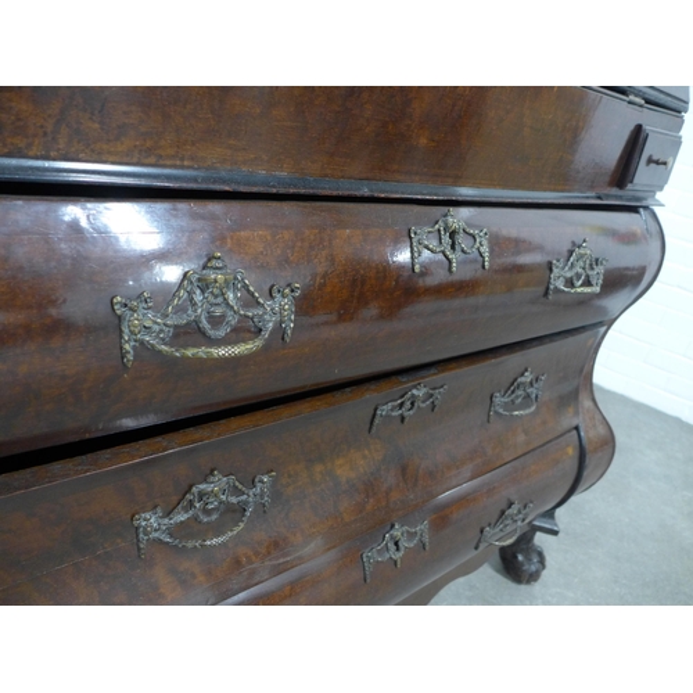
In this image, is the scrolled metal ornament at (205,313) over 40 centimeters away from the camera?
Yes.
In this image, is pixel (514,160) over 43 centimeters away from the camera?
Yes.
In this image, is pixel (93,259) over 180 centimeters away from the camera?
No.
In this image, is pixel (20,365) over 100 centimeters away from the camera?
No.
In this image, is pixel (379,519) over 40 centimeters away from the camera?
Yes.
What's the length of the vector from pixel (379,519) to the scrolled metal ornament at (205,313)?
Looks like 33.3 centimeters.
